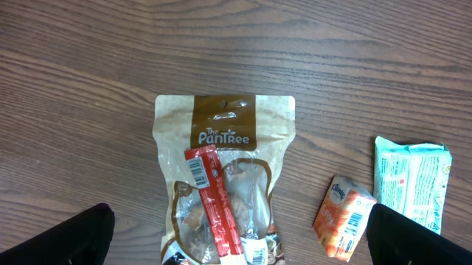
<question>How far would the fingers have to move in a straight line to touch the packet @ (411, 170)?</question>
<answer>roughly 9.9 inches</answer>
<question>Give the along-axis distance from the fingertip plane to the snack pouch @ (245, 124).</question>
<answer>roughly 6.6 inches</answer>
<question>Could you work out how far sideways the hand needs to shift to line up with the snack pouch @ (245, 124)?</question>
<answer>0.4 inches right</answer>
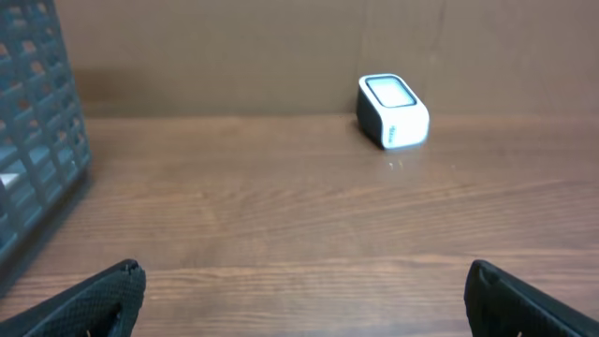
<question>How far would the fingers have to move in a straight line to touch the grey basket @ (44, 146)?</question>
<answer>roughly 13.0 inches</answer>
